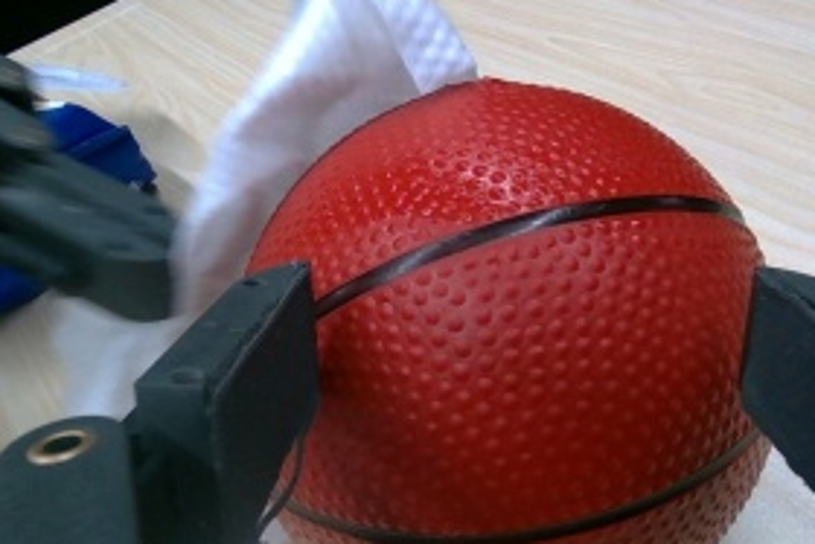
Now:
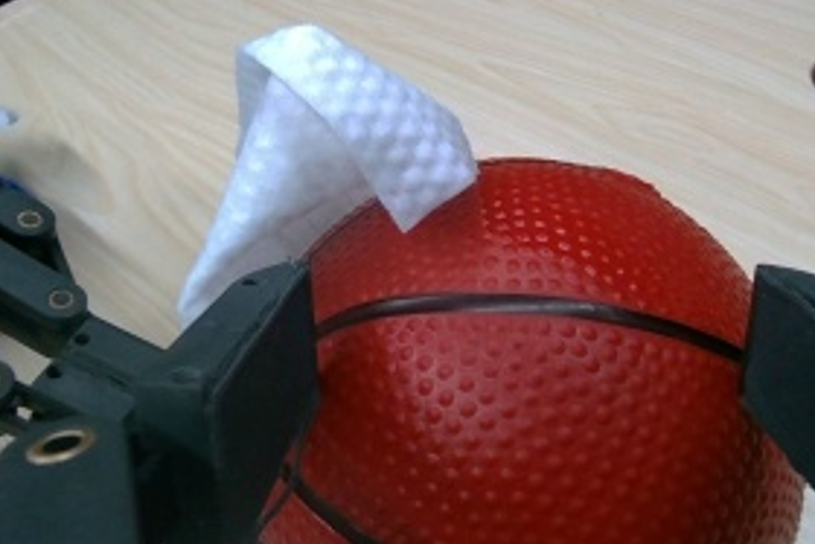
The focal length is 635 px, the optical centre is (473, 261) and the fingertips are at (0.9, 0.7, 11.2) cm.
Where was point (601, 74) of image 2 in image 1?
[665, 45]
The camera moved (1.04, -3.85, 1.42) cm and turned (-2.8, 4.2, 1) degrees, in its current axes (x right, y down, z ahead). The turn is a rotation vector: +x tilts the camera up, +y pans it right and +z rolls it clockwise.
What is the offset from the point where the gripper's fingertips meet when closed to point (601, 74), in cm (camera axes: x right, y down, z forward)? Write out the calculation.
Match in image 1: (665, 45)
Lens distortion: small
With the camera's turn undone = (665, 45) rotated by (2.8, -4.2, -1) degrees = (614, 11)
Shift in y = 11 - 74 = -63 px
Pixels from centre = 11 - 261 = -250 px
Depth = (focal length * move down - pixels from centre * move ahead) / shift = (635 * (-3.85) - (-250) * 1.42) / (-63) = (-2444.75 - (-355)) / (-63) = -2089.75 / (-63) = 33.2 cm
Right of the camera = (x - centre x) * depth / focal length = (601 - 473) * 33.2 / 635 = 6.7 cm
Down from the camera = (y - centre y) * depth / focal length = (74 - 261) * 33.2 / 635 = -9.8 cm
From the fingertips = (right, down, depth) - fingertips = (6.7, -9.8, 33.2) - (0.9, 0.7, 11.2) = (5.8, -10.5, 22.0) cm
Is that point where the fingertips would close? no
